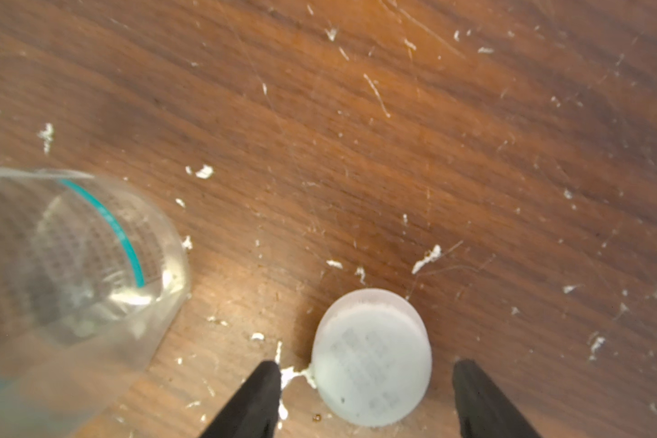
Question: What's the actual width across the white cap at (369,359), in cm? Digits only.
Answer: 3.9

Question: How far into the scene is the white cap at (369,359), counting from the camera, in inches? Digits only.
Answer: 4.0

